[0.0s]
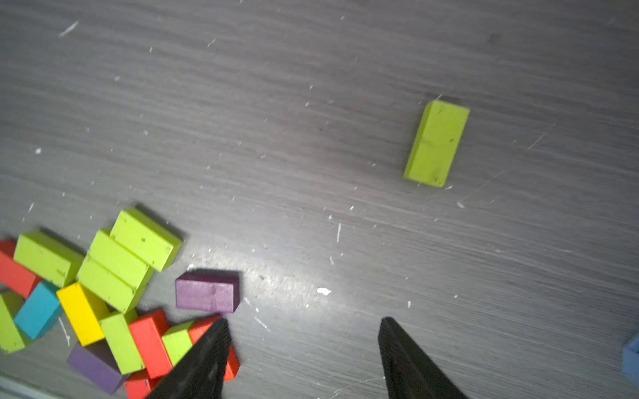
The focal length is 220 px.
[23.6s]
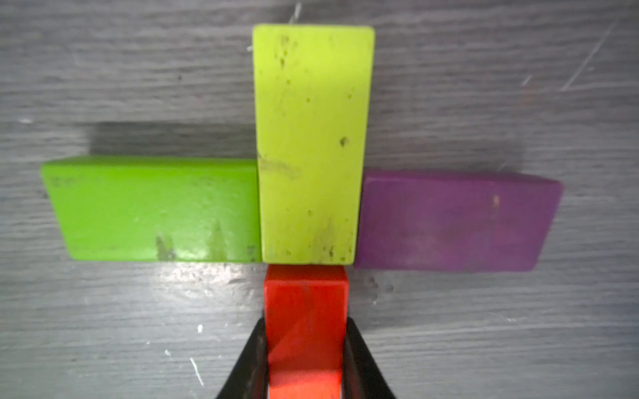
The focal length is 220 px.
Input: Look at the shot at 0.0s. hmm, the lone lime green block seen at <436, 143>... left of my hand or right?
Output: Confirmed: right.
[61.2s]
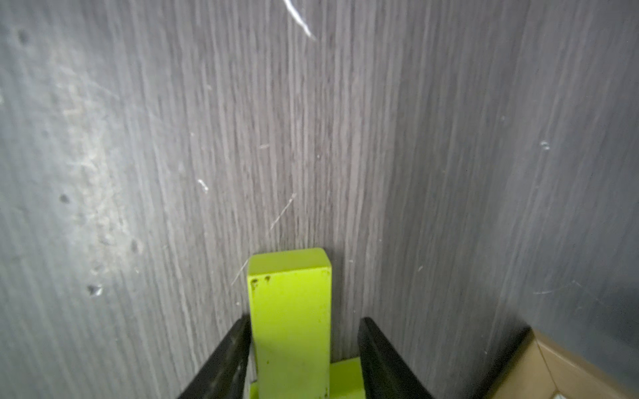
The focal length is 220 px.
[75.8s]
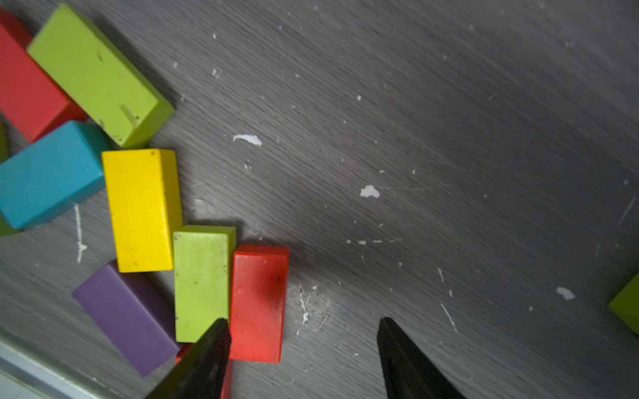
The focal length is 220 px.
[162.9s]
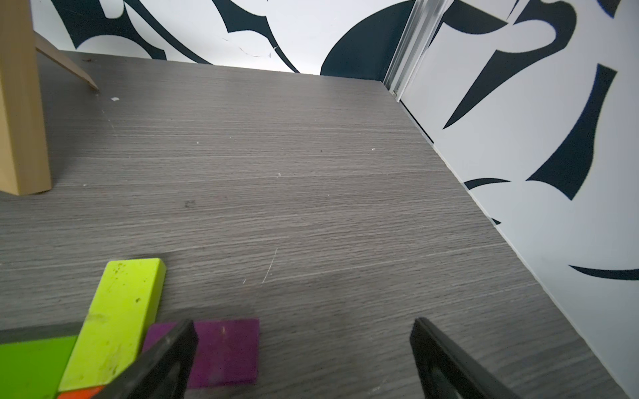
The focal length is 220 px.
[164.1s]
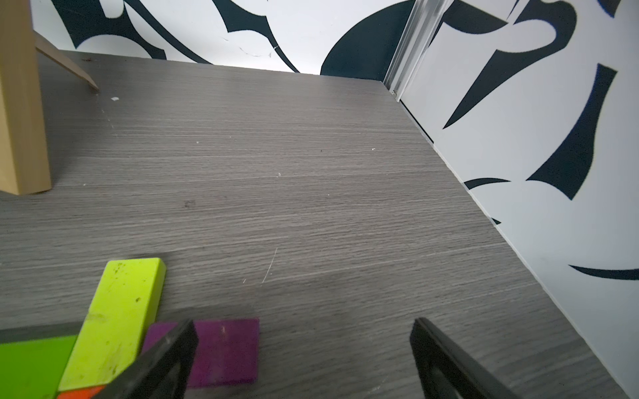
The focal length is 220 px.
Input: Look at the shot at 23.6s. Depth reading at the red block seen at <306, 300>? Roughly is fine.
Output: Looks like 3 inches.
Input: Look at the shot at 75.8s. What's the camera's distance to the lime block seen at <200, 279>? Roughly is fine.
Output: The depth is 5 inches.
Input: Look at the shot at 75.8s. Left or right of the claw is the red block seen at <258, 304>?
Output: The answer is left.
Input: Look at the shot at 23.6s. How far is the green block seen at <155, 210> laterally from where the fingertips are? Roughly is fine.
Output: It comes to 2 inches to the left.
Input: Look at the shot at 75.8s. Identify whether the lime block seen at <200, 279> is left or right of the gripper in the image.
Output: Pretty sure it's left.
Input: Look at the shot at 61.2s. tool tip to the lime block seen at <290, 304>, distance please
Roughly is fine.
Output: Something like 1 inch.
